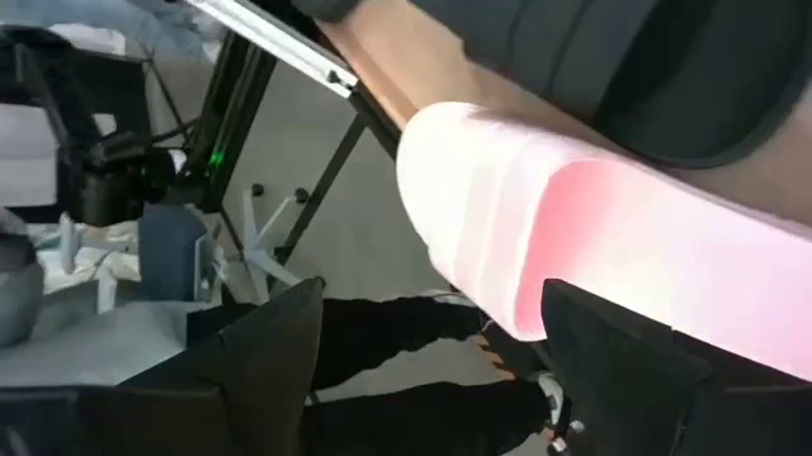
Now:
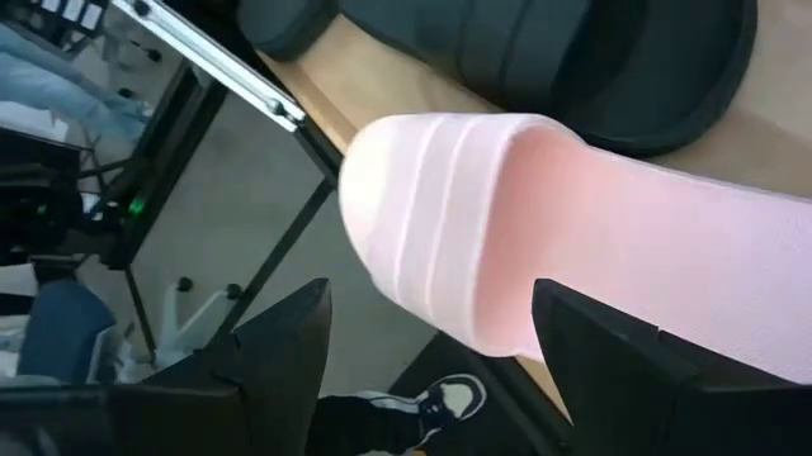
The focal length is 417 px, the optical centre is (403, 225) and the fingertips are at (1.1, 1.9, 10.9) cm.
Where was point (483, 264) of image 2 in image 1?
[525, 267]
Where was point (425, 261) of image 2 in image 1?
[475, 262]
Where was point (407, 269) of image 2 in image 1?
[461, 262]
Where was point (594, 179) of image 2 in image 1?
[631, 196]
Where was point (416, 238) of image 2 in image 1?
[468, 240]
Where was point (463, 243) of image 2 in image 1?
[508, 253]
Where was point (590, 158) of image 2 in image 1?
[629, 179]
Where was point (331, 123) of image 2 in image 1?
[385, 92]
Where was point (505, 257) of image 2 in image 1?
[544, 261]
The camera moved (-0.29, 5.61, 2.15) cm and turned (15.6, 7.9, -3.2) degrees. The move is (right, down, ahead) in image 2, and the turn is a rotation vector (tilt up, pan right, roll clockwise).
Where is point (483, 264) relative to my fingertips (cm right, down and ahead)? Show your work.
In image 1: (525, 267)
Lens distortion: small
With the camera's turn undone = (525, 267) rotated by (-15.6, -7.9, 3.2) degrees = (465, 390)
Disparity in y = 390 - 264 = 126 px
Pixels from centre = 390 - 225 = 165 px
Depth = (focal length * move down - pixels from centre * move ahead) / disparity = (417 * 5.61 - 165 * 2.15) / 126 = (2339.37 - 354.75) / 126 = 1984.62 / 126 = 15.8 cm
Right of the camera = (x - centre x) * depth / focal length = (483 - 403) * 15.8 / 417 = 3.0 cm
Down from the camera = (y - centre y) * depth / focal length = (264 - 225) * 15.8 / 417 = 1.5 cm
Offset = (right, down, depth) - fingertips = (3.0, 1.5, 15.8) - (1.1, 1.9, 10.9) = (1.9, -0.4, 4.9) cm
Would the fingertips close on that exact spot? no
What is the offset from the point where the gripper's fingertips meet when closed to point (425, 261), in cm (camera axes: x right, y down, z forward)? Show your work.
In image 1: (475, 262)
Lens distortion: small
With the camera's turn undone = (475, 262) rotated by (-15.6, -7.9, 3.2) degrees = (414, 384)
Disparity in y = 384 - 261 = 123 px
Pixels from centre = 384 - 225 = 159 px
Depth = (focal length * move down - pixels from centre * move ahead) / disparity = (417 * 5.61 - 159 * 2.15) / 123 = (2339.37 - 341.85) / 123 = 1997.52 / 123 = 16.2 cm
Right of the camera = (x - centre x) * depth / focal length = (425 - 403) * 16.2 / 417 = 0.9 cm
Down from the camera = (y - centre y) * depth / focal length = (261 - 225) * 16.2 / 417 = 1.4 cm
Offset = (right, down, depth) - fingertips = (0.9, 1.4, 16.2) - (1.1, 1.9, 10.9) = (-0.2, -0.5, 5.3) cm
Would the fingertips close on that exact spot? no
